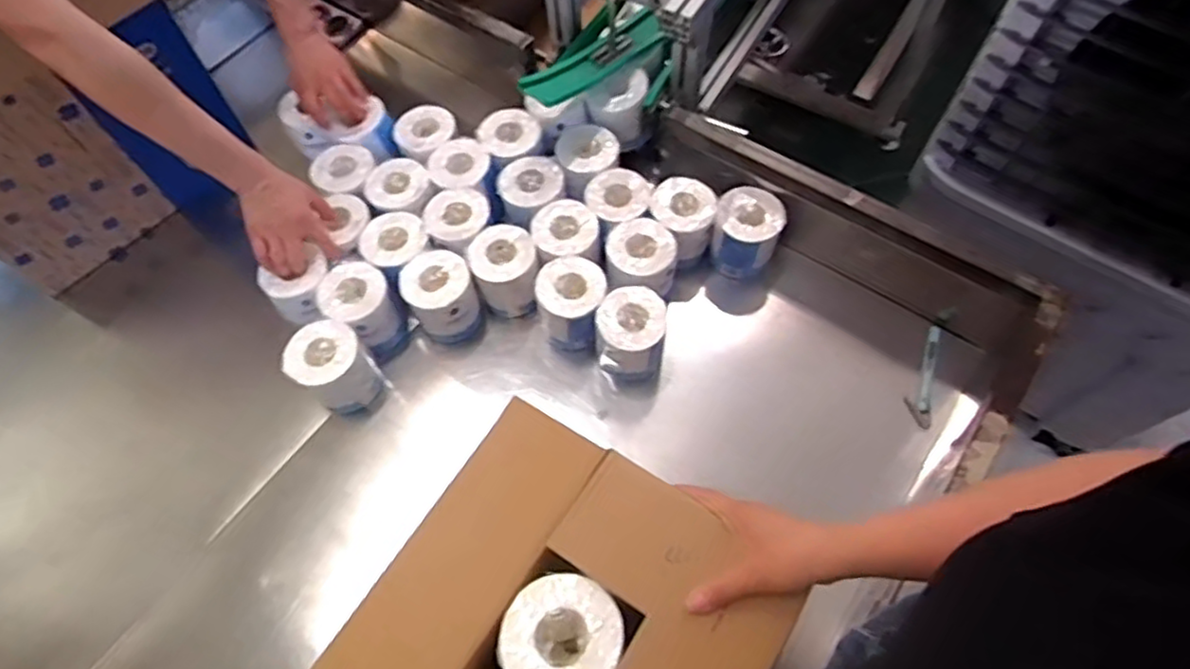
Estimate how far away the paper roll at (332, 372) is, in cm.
97.6
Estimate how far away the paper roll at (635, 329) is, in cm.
97.7
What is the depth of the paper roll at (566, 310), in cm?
100.0
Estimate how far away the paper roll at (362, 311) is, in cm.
100.7
